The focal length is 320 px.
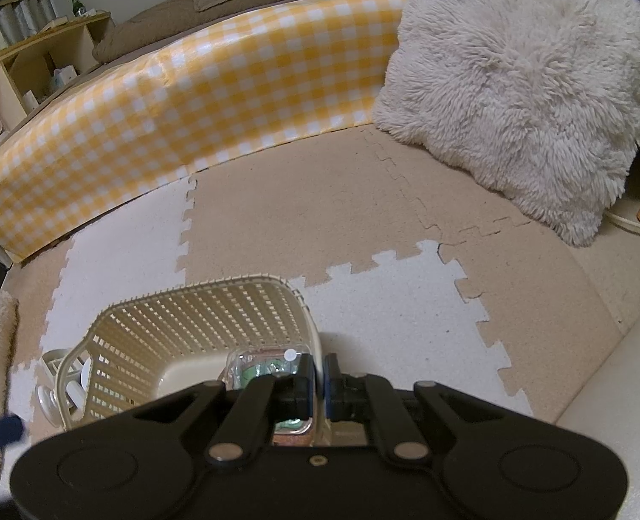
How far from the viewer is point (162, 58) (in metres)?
0.33

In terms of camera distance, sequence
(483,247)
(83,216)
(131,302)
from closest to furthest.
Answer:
(131,302) → (483,247) → (83,216)

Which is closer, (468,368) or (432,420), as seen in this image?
(432,420)

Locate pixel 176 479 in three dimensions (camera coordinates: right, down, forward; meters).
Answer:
(-0.025, 0.036, 0.040)

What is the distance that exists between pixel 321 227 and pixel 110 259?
12.93 inches

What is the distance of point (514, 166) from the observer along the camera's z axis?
11.18 inches

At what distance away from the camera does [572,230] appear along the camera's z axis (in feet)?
0.89

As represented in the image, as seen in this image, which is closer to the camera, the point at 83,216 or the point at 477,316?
the point at 477,316

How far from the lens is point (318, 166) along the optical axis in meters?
0.43

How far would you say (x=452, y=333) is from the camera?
24.6 centimetres

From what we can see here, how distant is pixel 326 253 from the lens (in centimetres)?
32.7

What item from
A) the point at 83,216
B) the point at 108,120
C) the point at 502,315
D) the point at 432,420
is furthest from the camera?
the point at 83,216

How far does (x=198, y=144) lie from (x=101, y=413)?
1.341ft

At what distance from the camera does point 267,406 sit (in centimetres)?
7.7

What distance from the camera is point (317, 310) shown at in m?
0.29

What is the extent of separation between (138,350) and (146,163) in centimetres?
34.3

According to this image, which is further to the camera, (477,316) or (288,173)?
(288,173)

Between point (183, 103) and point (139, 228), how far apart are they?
20.2 cm

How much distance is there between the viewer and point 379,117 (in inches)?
17.52

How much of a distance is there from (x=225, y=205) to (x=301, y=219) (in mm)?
121

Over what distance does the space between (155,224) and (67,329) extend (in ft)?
0.69

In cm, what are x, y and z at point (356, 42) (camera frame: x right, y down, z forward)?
(5.1, -31.1, 37.1)

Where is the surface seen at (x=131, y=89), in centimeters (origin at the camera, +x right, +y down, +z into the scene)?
(-26.3, -24.6, 34.0)
